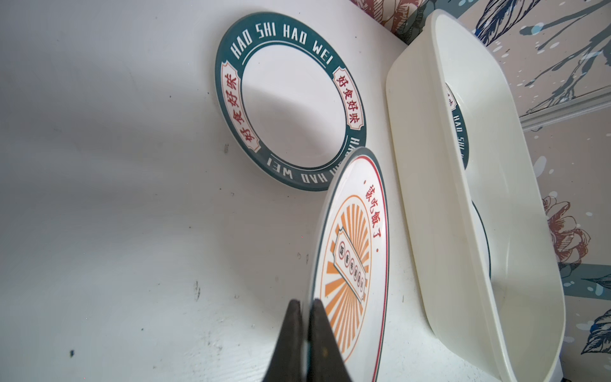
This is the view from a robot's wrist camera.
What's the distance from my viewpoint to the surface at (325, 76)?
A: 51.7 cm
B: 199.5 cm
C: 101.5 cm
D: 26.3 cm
D: 26.3 cm
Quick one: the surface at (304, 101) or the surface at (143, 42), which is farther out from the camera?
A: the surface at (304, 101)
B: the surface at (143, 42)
A: the surface at (304, 101)
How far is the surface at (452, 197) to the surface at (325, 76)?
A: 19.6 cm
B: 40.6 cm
A: 19.6 cm
